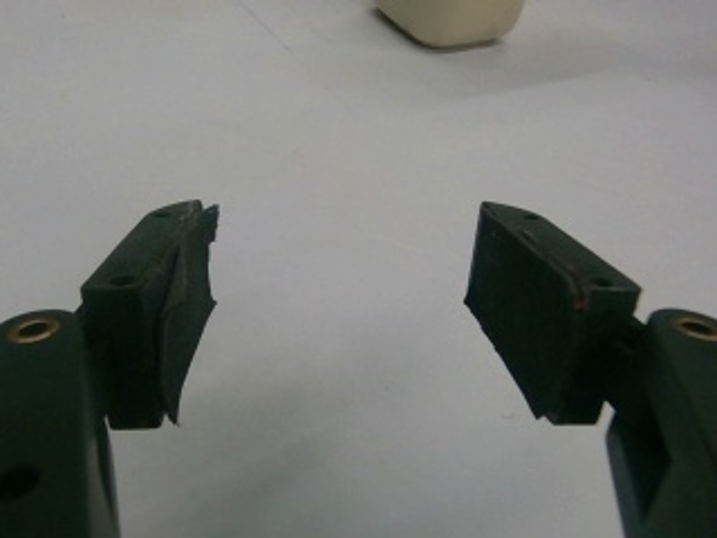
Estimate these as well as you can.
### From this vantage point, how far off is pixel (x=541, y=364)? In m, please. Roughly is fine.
0.09 m

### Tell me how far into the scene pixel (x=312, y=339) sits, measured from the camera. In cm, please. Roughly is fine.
16 cm

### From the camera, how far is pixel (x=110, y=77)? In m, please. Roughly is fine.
0.23 m

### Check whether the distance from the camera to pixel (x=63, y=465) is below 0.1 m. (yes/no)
yes

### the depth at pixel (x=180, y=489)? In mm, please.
120 mm

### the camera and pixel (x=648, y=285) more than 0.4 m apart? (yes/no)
no

